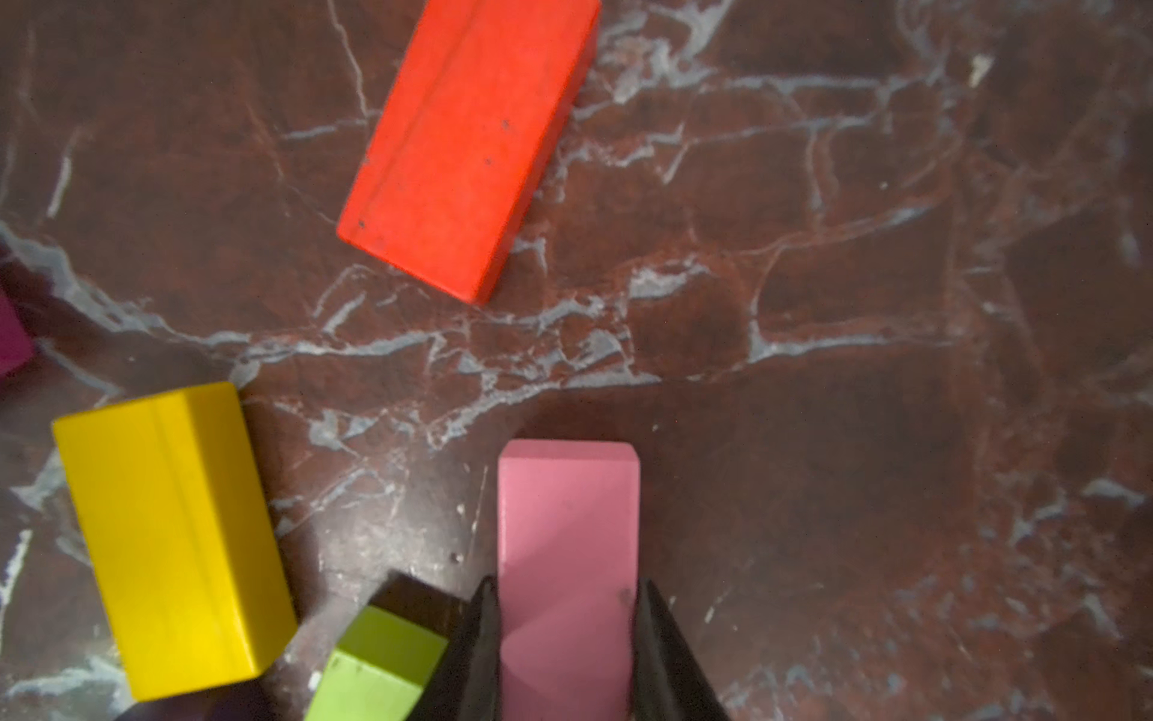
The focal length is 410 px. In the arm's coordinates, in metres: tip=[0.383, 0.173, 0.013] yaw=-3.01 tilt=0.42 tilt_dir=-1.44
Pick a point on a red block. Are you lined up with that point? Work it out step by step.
Red block: pixel (462, 144)
Where the gripper would land: (565, 593)
Offset right in the picture ~ -0.020 m
Offset up in the picture ~ 0.090 m
Picture right, in the arm's axes = (cos(yaw), sin(yaw)) = (cos(-3.01), sin(-3.01)) = (-0.991, -0.131)
Picture up, in the arm's axes = (-sin(yaw), cos(yaw)) = (0.131, -0.991)
Move = offset right * picture right + offset up * picture up = -0.020 * (-0.991, -0.131) + 0.090 * (0.131, -0.991) = (0.032, -0.087) m
Target = tip + move = (0.383, 0.173) + (0.032, -0.087) = (0.415, 0.086) m
Distance to move = sqrt(0.032**2 + (-0.087)**2) = 0.093 m
Lined up (within 0.02 m)? 0.093 >= 0.02, so no
